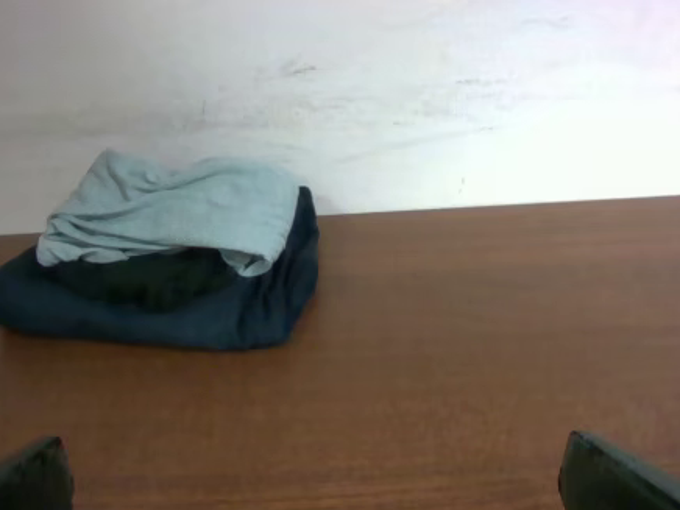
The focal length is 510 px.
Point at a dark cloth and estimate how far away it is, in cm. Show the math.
Location: (156, 281)
Edges: (71, 291), (236, 273)
Apparent span = √((236 - 71)² + (291 - 273)²) = 166 px
Physical span ≈ 13.8 cm
Distance = focal length · physical span / apparent span = 510 · 13.8 / 166 = 42.4 cm
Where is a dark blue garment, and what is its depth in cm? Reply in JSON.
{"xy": [244, 317], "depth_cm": 39.7}
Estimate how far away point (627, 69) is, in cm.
53.6
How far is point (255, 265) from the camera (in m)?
0.418
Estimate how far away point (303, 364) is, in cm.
38.3
